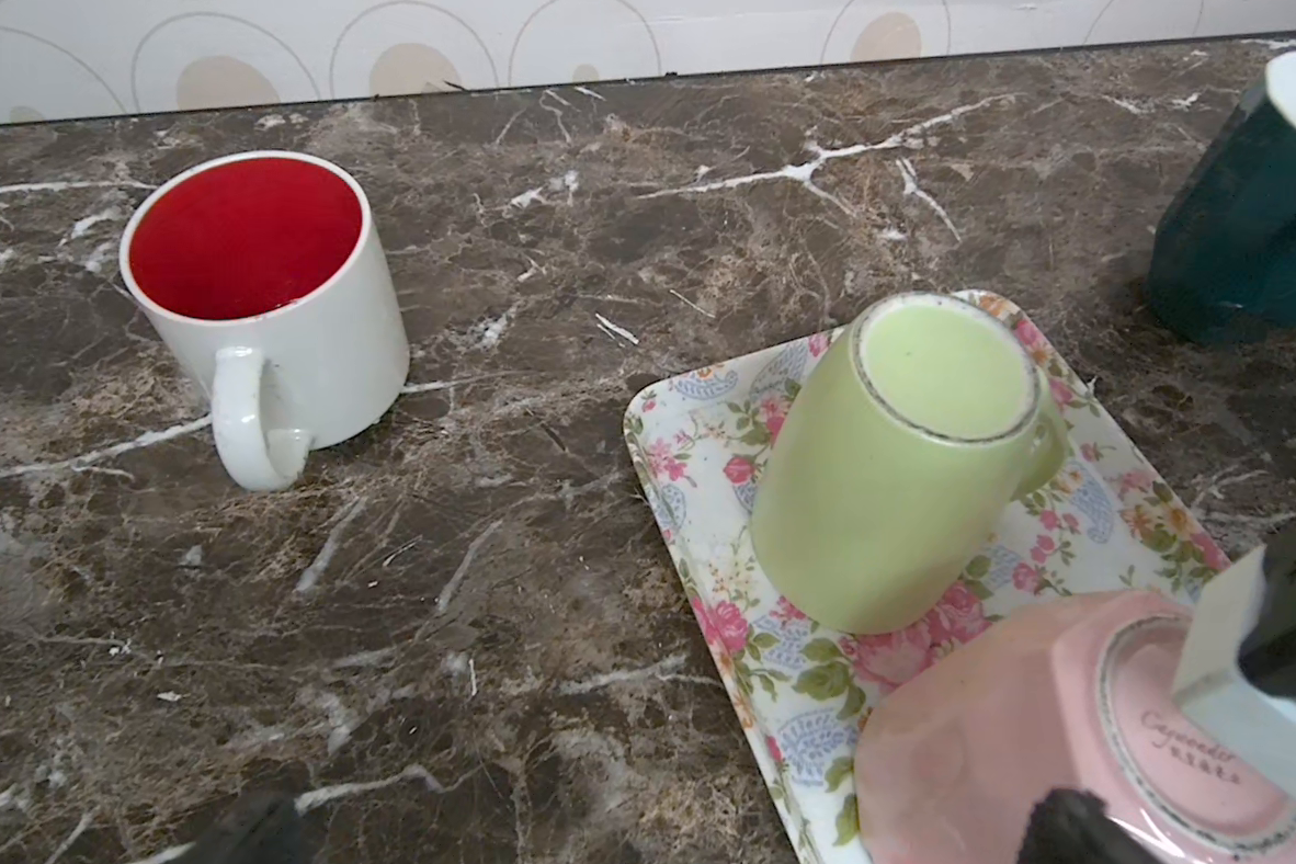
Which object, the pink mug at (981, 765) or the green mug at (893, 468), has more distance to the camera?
the green mug
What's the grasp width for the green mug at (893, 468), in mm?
73 mm
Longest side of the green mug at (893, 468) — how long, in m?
0.118 m
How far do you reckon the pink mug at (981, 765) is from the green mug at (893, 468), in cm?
7.5 cm
